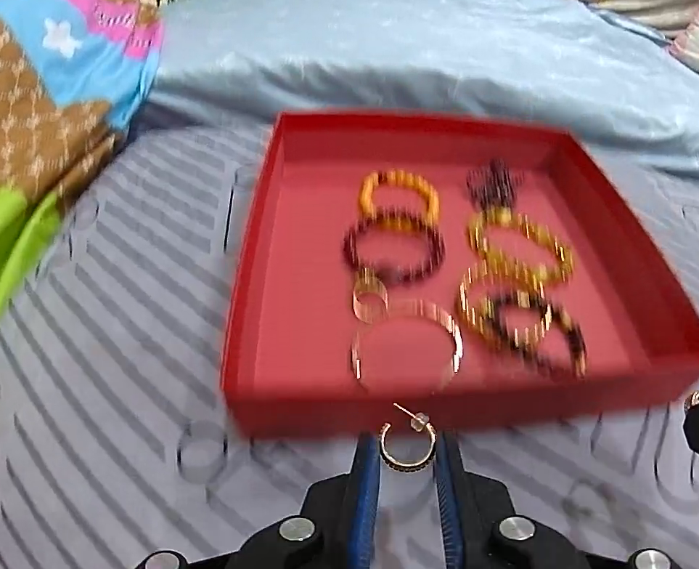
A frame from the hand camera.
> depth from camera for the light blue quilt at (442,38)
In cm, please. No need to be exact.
about 55 cm
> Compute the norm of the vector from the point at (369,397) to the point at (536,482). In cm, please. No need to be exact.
about 10 cm
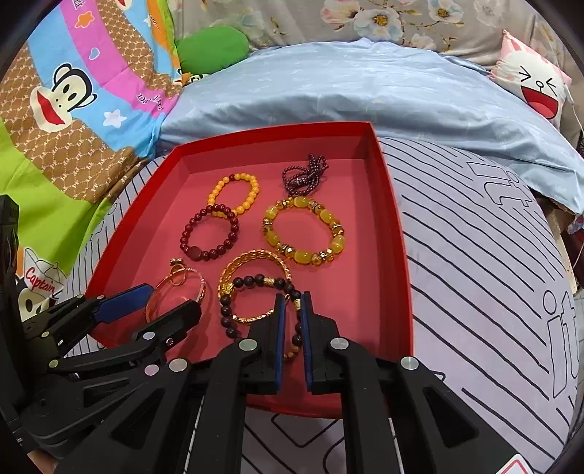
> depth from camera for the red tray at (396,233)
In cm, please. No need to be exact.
about 12 cm
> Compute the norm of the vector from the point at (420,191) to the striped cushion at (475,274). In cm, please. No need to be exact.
about 10 cm
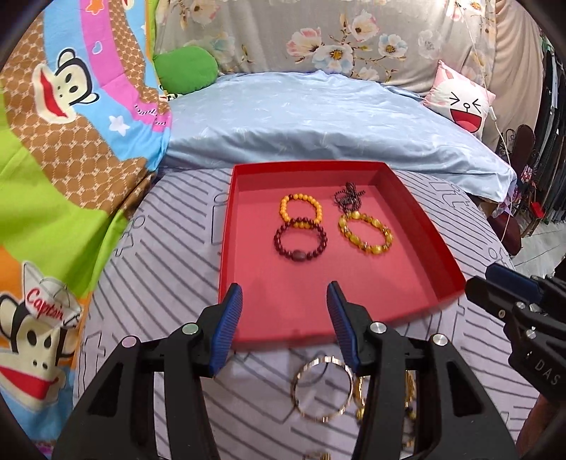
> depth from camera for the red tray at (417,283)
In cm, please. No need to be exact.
about 22 cm
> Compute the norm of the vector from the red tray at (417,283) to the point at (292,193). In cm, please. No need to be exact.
about 22 cm
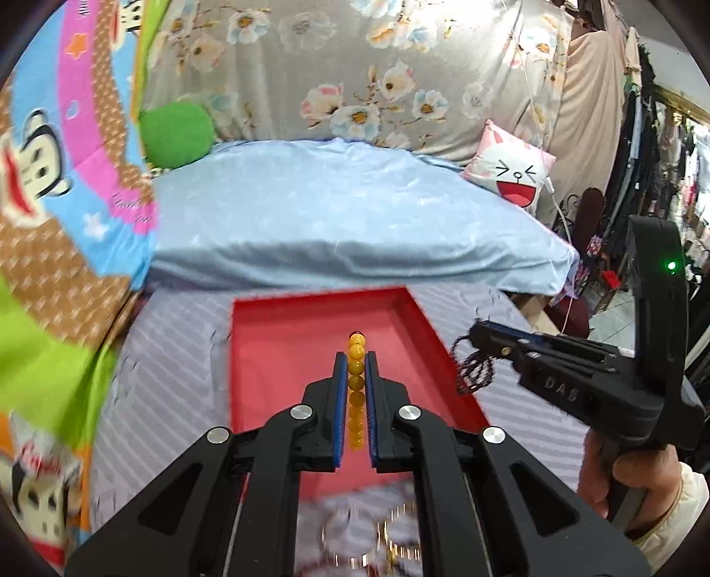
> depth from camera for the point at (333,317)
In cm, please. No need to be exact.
about 38 cm
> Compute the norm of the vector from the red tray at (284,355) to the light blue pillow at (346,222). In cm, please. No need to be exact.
about 32 cm
